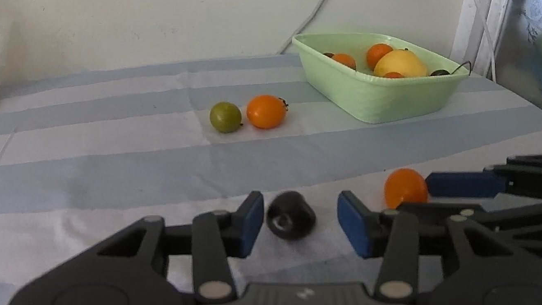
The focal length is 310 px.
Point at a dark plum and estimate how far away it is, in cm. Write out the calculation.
Pixel: (292, 215)
Opposite edges: (270, 230), (308, 204)
Size in pixels = √((308 − 270)² + (230 − 204)²) = 46 px
Real size ≈ 2.6 cm
Depth = focal length × real size ÷ size in pixels = 310 × 2.6 ÷ 46 = 17.5 cm
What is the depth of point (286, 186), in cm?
20.9
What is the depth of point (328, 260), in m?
0.160
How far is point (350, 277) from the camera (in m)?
0.150
